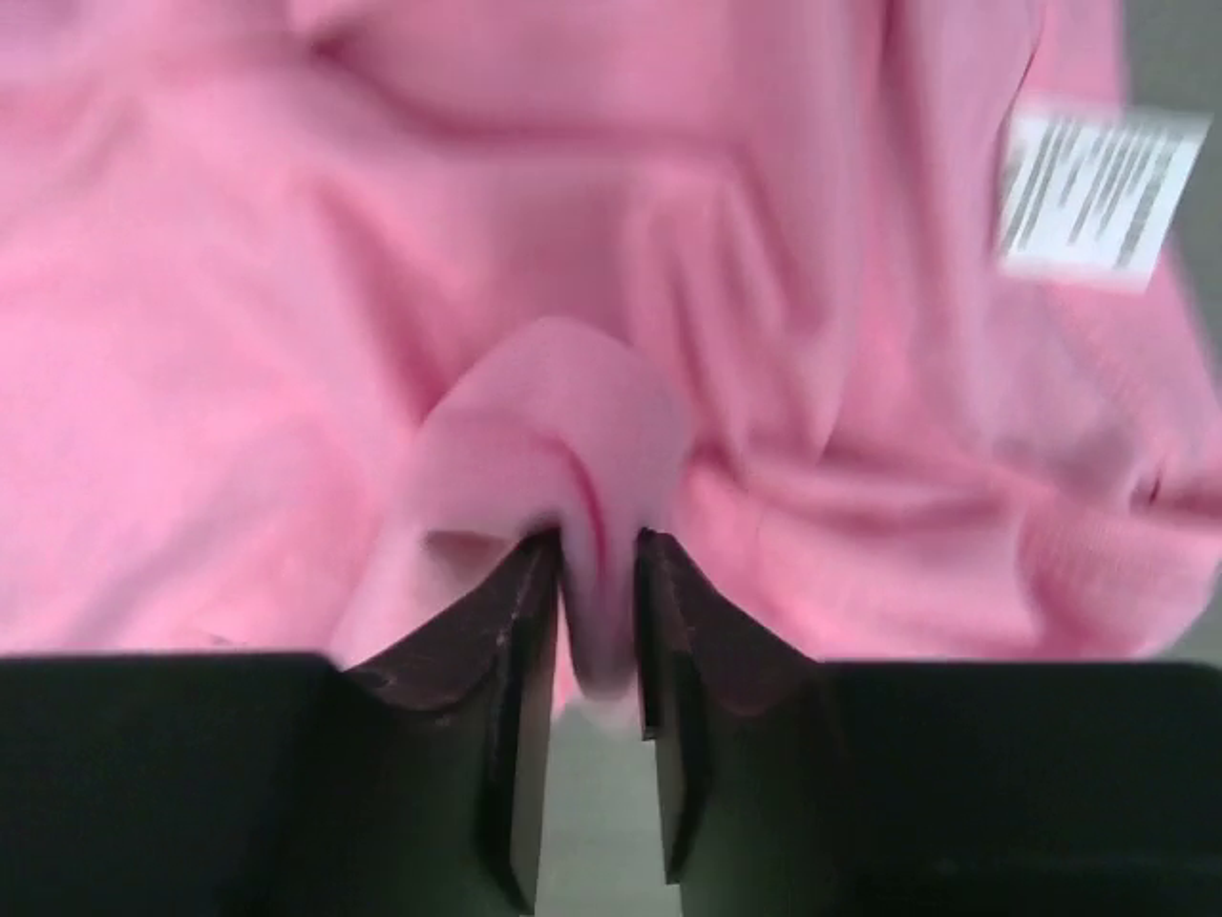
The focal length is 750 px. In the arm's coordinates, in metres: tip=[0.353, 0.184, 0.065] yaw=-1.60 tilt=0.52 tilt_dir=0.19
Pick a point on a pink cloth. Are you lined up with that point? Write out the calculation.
Pink cloth: at (384, 287)
Where the gripper would land: (599, 548)
Gap right in the picture ≈ -0.046 m
Gap up in the picture ≈ 0.049 m
Picture right, in the arm's axes = (cos(yaw), sin(yaw)) = (cos(-1.60), sin(-1.60)) = (-0.029, -1.000)
Picture up, in the arm's axes = (-sin(yaw), cos(yaw)) = (1.000, -0.029)
Move = gap right × picture right + gap up × picture up = -0.046 × (-0.029, -1.000) + 0.049 × (1.000, -0.029) = (0.050, 0.045) m
New position = tip + move = (0.353, 0.184) + (0.050, 0.045) = (0.403, 0.229) m
Distance to move = √(0.050² + 0.045²) = 0.067 m
Lined up (within 0.02 m)? 0.067 ≥ 0.02, so no
